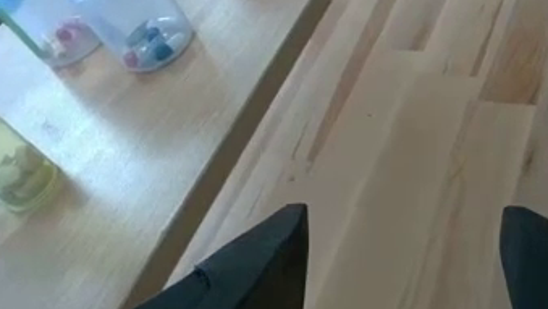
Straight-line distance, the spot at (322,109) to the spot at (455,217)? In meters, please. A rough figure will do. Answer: 0.14 meters
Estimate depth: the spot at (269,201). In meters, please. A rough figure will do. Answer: 0.35 meters
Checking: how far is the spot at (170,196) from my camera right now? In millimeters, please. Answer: 177 millimeters
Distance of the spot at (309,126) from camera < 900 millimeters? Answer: Yes
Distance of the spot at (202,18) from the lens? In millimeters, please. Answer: 240 millimeters
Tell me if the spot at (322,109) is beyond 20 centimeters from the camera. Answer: Yes
